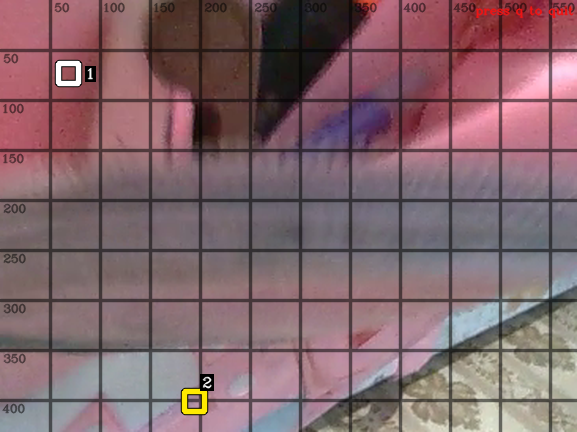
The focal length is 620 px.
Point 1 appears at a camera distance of 14.7 centimetres.
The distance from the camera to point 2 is 24.7 centimetres.
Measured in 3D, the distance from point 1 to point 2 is 14.9 centimetres.
